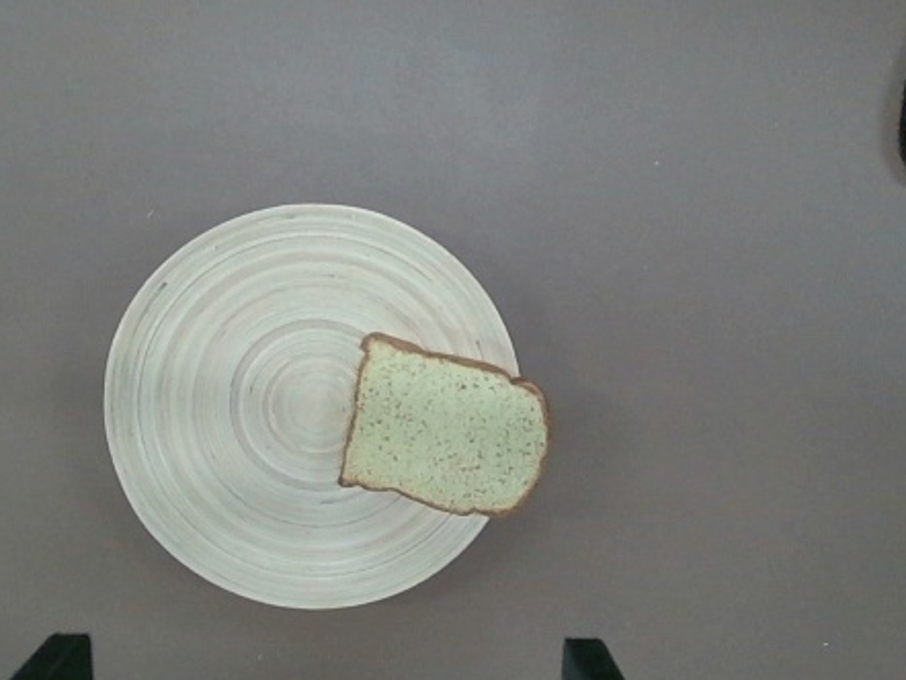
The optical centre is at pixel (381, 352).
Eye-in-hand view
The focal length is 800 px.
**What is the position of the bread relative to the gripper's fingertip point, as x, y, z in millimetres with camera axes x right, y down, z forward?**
[59, -7, 398]

